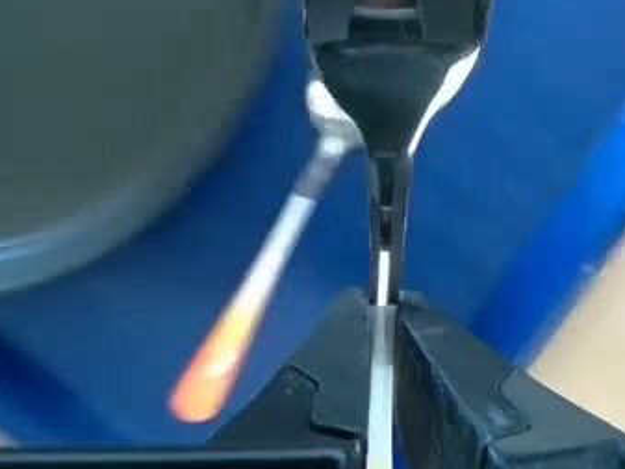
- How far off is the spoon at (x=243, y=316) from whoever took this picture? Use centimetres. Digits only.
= 24.2
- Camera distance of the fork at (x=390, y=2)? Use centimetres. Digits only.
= 10.0
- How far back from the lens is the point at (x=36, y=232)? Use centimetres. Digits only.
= 24.5
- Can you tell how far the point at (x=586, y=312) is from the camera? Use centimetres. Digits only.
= 24.0
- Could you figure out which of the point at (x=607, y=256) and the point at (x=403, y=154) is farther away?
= point at (x=607, y=256)
